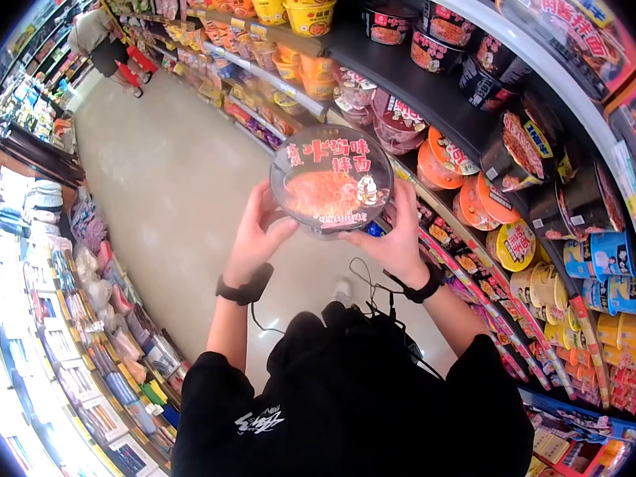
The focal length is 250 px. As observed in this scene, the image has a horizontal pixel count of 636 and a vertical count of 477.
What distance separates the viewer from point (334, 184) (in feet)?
0.917

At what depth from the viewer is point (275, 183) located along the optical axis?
0.279 m

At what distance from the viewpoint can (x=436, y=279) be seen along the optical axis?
311mm

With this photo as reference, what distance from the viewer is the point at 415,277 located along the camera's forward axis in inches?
12.26

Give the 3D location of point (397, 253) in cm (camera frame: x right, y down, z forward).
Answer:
(10.2, 1.9, 30.1)

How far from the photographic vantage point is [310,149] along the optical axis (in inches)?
11.50

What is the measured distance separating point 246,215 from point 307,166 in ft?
0.342

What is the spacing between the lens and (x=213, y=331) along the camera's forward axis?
1.102ft

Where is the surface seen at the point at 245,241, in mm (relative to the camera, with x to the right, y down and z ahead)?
(-97, 4, 316)

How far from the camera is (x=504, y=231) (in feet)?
1.693

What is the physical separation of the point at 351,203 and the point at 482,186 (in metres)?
0.372

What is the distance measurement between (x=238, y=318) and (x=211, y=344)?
0.220 ft

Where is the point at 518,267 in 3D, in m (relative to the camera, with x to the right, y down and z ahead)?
(0.553, 0.077, 0.504)

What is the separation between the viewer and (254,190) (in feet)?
1.044

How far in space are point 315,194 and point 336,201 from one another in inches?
0.99

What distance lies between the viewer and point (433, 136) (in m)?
0.455

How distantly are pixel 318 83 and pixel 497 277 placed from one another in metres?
0.810

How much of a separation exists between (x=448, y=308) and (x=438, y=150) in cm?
33.7
